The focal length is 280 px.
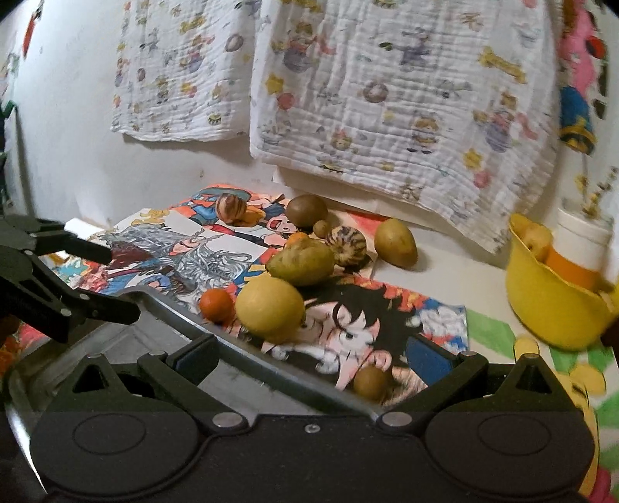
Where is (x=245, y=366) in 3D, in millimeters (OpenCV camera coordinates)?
(-56, 82, 223)

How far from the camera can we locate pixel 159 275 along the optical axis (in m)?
0.311

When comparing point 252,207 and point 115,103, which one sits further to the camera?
point 115,103

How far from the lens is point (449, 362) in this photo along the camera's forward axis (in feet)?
0.295

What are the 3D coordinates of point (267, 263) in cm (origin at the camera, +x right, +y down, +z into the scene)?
(-5.1, -0.4, 32.6)

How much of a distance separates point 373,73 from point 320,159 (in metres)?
0.156

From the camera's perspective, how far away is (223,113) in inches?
17.56

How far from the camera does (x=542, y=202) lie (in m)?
0.327

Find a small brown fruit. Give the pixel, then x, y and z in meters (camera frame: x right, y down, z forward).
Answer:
(369,382), at (0.043, 0.089, 0.208)

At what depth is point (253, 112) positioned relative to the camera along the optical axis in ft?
1.285

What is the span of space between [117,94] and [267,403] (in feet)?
2.753

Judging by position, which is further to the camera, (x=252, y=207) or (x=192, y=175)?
(x=192, y=175)

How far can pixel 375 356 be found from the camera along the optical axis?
0.252 m

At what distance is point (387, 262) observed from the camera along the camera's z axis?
39.6cm

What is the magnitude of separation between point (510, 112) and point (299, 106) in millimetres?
301

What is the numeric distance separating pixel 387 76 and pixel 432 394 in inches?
16.13

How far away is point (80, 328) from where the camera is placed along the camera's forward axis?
21.5 cm
